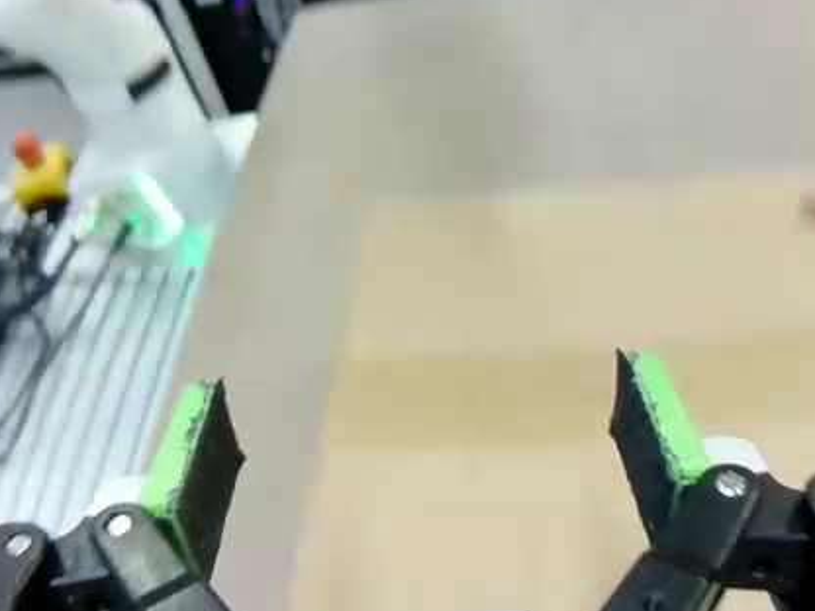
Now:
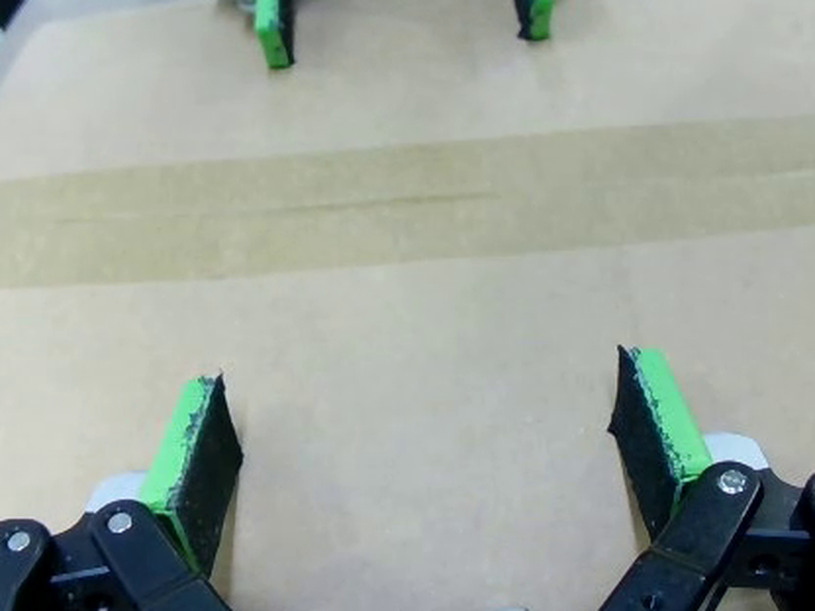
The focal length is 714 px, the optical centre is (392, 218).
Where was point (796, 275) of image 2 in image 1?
out of view
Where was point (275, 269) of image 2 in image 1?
hidden
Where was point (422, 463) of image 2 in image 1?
hidden
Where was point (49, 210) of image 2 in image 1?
[448, 391]
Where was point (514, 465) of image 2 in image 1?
hidden
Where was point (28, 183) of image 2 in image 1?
[419, 365]
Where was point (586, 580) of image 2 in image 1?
out of view
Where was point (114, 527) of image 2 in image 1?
on the gripper
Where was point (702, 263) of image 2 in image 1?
out of view
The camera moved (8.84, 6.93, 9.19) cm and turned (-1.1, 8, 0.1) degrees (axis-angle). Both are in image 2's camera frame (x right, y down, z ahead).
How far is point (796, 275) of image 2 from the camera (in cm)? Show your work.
Same point in image 1: out of view, so can't triangulate
Estimated depth ≈ 16.5 cm
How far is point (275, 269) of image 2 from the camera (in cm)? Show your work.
Same point in image 1: hidden, so can't triangulate
Estimated depth ≈ 18.5 cm
